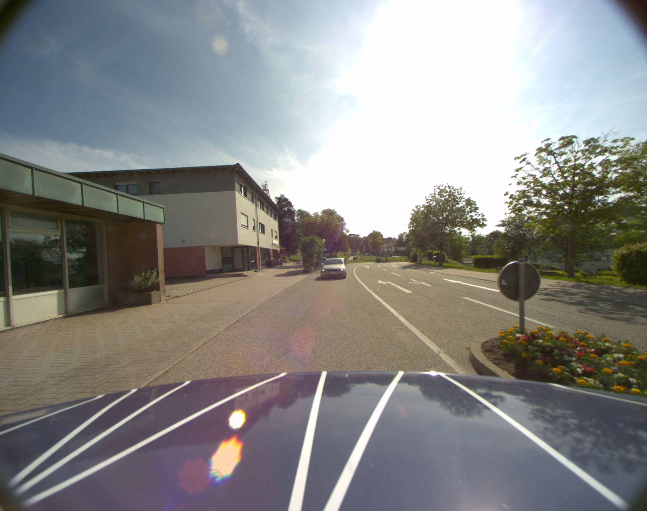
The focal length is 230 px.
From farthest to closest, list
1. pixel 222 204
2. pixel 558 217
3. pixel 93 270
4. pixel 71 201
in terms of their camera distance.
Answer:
pixel 222 204 → pixel 558 217 → pixel 93 270 → pixel 71 201

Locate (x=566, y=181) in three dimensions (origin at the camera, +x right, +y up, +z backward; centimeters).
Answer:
(1121, 354, -1054)

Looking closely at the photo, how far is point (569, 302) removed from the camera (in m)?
7.35

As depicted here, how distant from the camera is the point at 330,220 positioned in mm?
35064

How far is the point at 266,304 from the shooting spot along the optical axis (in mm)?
8181

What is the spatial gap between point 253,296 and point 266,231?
2001 centimetres

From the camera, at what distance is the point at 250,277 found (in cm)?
1921

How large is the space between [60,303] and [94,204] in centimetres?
285

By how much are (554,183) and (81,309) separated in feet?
65.1

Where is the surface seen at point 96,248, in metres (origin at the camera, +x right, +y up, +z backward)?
(-7.39, 0.32, -7.36)

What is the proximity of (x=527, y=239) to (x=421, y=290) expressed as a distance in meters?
30.2

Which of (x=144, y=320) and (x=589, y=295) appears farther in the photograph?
(x=589, y=295)

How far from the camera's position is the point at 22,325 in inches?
209

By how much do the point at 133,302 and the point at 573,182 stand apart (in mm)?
17947

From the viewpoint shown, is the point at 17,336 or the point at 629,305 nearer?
the point at 17,336

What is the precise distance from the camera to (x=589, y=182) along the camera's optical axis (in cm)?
882

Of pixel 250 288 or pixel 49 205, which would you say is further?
pixel 250 288

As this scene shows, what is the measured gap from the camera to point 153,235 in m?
7.99

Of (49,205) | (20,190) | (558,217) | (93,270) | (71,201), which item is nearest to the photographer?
(20,190)

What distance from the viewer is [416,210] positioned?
32.3 m

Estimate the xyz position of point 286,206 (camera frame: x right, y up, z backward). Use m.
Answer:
(-9.20, 12.37, -55.14)

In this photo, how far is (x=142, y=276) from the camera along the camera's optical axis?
7.69 metres

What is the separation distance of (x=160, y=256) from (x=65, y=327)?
3.16 meters
